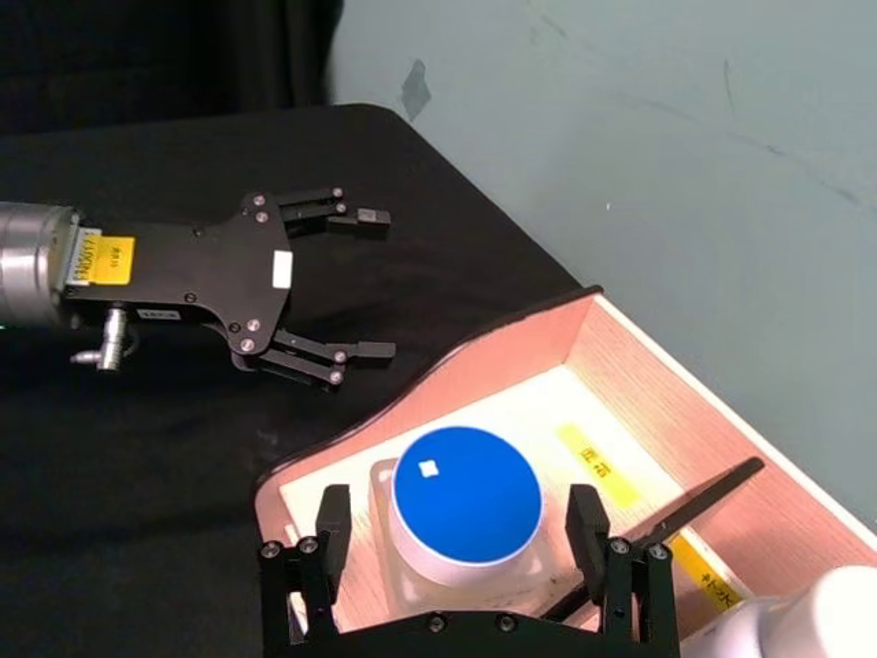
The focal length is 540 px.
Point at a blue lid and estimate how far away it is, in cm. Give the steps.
Position in the image: (467, 494)
Edges: (393, 494), (540, 494)
Size in the image = 540 − 393 = 147 px
Physical size ≈ 5.1 cm
Depth = focal length × physical size ÷ size in the image = 540 × 5.1 ÷ 147 = 18.7 cm
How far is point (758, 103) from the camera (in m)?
0.339
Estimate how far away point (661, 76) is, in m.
0.392
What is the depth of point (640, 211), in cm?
44.2
